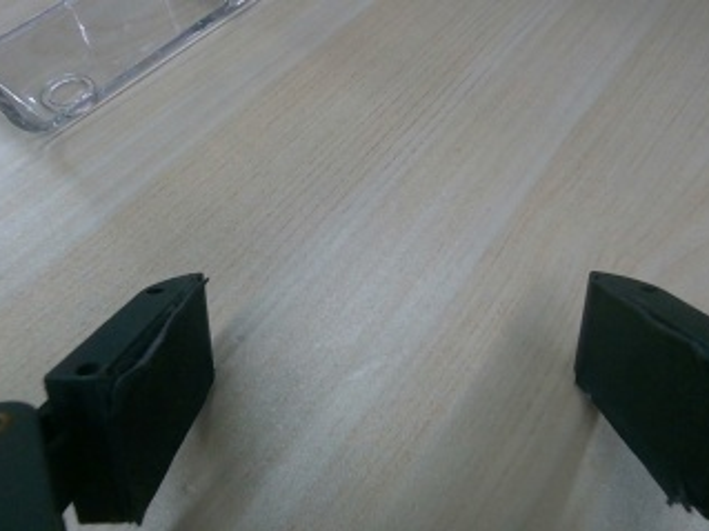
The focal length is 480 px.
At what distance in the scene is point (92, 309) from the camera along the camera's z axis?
0.374ft

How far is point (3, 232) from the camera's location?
124mm

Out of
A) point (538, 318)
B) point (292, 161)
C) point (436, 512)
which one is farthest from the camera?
point (292, 161)

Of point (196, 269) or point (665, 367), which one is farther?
point (196, 269)

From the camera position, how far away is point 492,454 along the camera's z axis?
98mm

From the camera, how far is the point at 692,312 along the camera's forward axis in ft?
0.244

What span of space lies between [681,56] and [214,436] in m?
0.185

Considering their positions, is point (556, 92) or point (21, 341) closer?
point (21, 341)

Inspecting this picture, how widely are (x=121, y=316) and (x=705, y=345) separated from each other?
8.4 centimetres

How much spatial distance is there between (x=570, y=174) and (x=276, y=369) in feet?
0.315

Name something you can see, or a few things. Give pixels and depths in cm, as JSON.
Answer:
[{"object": "rack", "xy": [54, 76], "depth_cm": 15.1}]

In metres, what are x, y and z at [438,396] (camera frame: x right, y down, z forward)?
(0.018, 0.028, 0.104)

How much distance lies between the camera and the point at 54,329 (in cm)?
11.1

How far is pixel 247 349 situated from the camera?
0.360ft

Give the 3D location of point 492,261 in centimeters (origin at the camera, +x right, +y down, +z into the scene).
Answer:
(3.5, -0.1, 12.1)

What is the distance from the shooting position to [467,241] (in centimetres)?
12.4

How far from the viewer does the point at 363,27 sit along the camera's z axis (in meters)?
0.166
